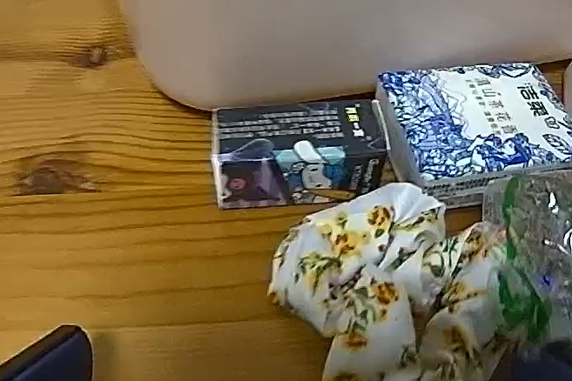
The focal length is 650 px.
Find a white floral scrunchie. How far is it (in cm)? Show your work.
Position in the image: (369, 268)
Edge pixels: (325, 363), (496, 275)
Apparent span = √((496 - 325)² + (363 - 275)²) = 192 px
Physical span ≈ 4.6 cm
Depth = focal length · physical span / apparent span = 650 · 4.6 / 192 = 15.6 cm
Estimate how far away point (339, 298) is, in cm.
15.8
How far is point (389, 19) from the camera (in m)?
0.201
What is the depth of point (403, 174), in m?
0.203
